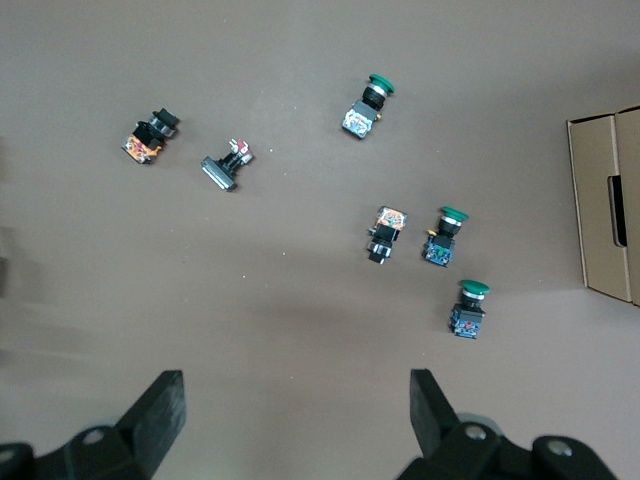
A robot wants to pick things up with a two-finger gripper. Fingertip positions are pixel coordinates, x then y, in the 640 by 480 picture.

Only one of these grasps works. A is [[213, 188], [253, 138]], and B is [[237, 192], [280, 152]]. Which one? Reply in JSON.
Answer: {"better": "A", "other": "slips"}

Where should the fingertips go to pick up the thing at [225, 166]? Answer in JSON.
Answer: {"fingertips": [[223, 132], [232, 196]]}

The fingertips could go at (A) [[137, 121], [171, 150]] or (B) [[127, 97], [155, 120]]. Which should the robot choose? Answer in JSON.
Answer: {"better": "A", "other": "finger_hits_object"}

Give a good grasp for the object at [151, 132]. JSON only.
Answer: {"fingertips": [[150, 171], [158, 105]]}

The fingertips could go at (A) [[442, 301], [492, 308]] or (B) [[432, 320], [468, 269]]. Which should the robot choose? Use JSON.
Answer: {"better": "A", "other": "slips"}

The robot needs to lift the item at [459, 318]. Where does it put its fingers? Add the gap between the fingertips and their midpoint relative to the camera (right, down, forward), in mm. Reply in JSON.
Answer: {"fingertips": [[447, 331], [486, 282]], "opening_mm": 90, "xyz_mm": [209, 95, 559]}

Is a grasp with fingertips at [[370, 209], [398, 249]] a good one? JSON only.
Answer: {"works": true}

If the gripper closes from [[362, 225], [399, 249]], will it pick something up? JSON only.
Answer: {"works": true}

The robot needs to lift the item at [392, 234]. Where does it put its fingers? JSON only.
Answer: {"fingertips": [[364, 226], [400, 241]]}

